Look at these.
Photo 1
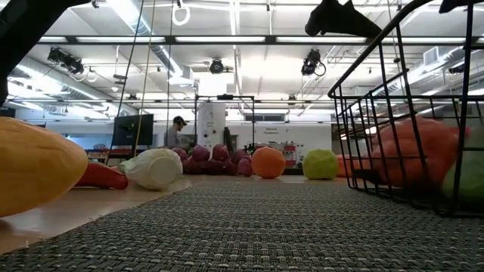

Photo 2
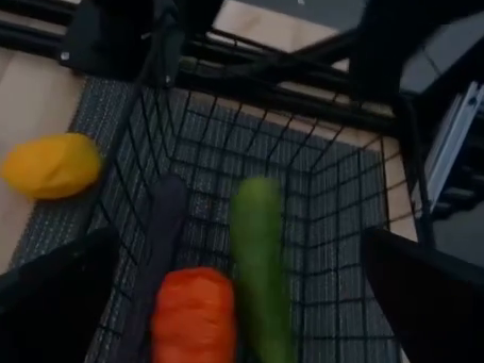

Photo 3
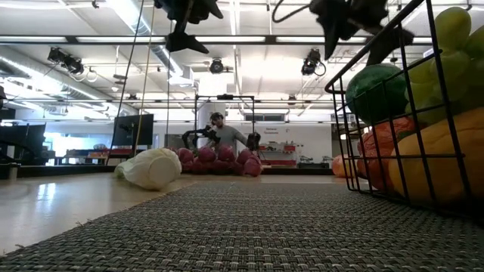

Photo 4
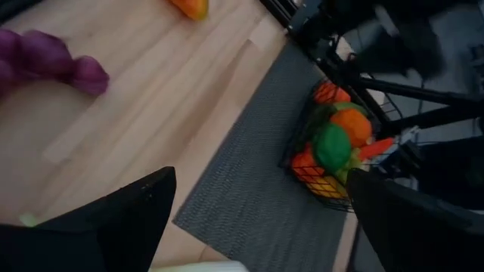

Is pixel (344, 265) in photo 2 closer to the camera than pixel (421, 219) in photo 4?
no
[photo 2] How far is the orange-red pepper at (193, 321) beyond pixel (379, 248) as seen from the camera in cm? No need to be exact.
13 cm
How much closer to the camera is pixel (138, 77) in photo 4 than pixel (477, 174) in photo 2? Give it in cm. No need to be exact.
14 cm
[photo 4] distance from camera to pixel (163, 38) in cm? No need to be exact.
42 cm
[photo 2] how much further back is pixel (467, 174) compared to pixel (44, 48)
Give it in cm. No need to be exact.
15 cm
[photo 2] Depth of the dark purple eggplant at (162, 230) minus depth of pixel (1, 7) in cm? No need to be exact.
-6 cm
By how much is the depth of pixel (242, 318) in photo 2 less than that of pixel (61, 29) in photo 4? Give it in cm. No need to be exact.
6 cm
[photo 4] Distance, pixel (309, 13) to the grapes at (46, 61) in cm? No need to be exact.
56 cm
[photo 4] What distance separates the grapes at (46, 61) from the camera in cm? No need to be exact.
26 cm
